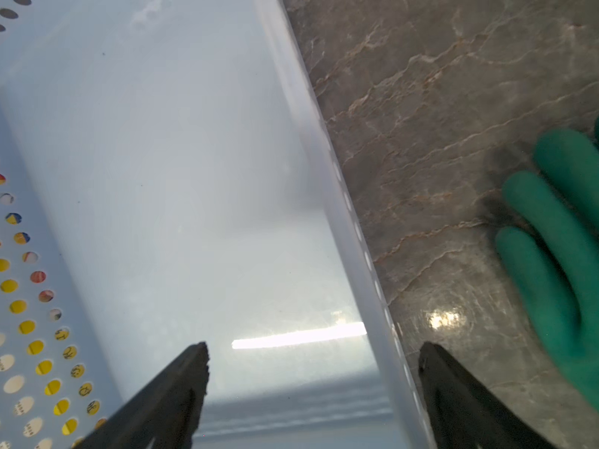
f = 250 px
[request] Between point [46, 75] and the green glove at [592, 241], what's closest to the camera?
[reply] the green glove at [592, 241]
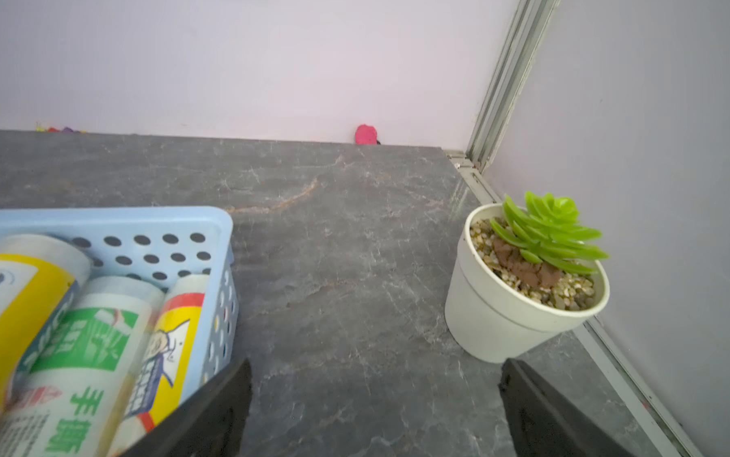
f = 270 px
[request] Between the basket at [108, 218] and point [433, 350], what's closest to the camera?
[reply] the basket at [108, 218]
